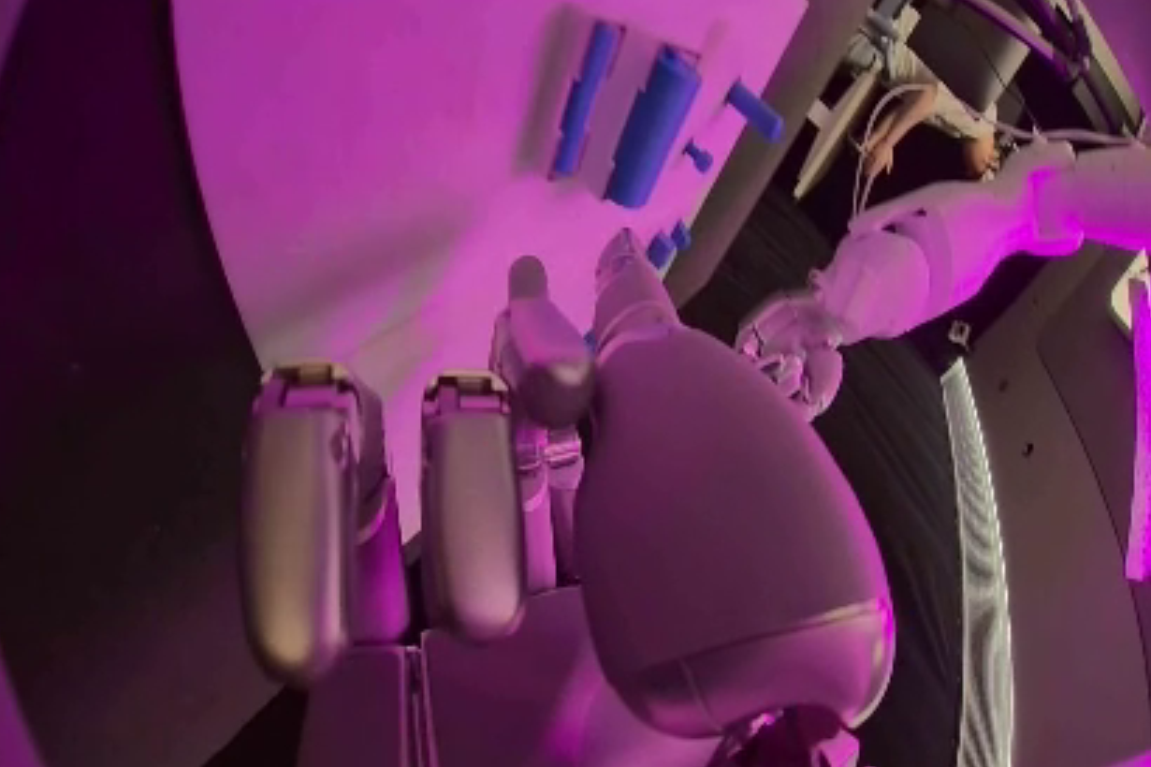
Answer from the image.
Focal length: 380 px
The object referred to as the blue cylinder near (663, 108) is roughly 6 cm long.
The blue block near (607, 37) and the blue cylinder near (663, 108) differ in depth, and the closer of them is the blue block.
